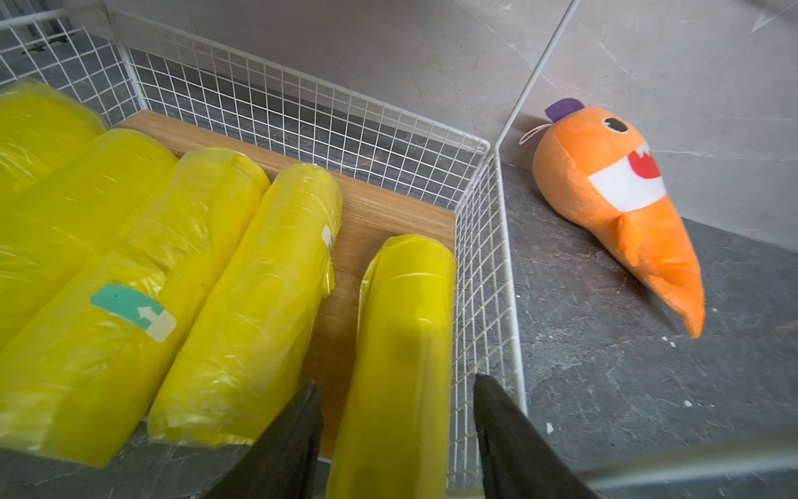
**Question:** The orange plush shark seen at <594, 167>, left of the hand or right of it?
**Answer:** right

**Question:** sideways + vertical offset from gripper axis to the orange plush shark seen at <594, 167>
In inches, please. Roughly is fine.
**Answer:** 7 in to the right and 1 in up

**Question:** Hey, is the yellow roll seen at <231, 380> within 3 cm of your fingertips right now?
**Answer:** no

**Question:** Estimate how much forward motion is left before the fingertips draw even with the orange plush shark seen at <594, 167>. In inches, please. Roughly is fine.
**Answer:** 8 in

